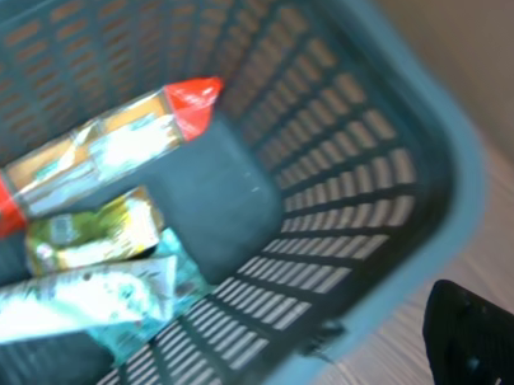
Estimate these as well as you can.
Facing the lens head-on, would the pale green packet at (125,336) be off to your right or left?
right

If the pale green packet at (125,336) were shoved to the left across the picture, would it head toward the edge or the middle?
the edge

